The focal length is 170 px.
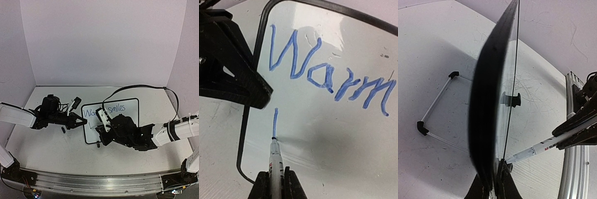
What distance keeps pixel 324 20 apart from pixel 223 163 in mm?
233

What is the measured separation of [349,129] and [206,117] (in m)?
0.245

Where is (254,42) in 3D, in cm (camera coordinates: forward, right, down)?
(39.2, -10.7, -14.1)

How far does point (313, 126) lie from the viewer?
135 millimetres

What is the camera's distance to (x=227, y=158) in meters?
0.230

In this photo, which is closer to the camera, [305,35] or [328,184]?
[305,35]

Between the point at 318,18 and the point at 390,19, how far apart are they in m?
0.513

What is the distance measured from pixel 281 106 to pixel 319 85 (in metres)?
0.037

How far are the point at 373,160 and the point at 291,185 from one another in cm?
8.4

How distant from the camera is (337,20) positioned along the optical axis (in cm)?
10.0

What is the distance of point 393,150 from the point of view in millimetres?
118

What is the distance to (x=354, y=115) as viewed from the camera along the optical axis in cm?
12.0

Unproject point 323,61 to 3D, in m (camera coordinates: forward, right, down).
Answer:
(0.113, 0.017, -0.026)

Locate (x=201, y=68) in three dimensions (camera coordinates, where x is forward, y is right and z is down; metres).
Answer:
(0.116, -0.076, -0.025)

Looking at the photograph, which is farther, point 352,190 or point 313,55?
point 352,190

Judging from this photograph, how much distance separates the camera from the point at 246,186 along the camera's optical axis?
210 mm

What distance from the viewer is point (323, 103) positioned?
0.125m

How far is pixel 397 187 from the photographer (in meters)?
0.128

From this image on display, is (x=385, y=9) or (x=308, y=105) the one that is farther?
(x=385, y=9)

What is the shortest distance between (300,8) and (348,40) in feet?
0.127

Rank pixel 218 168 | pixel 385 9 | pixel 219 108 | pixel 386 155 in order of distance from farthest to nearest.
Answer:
pixel 385 9, pixel 219 108, pixel 218 168, pixel 386 155

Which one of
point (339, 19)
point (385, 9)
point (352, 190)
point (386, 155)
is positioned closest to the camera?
point (339, 19)

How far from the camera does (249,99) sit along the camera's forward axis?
0.133 meters
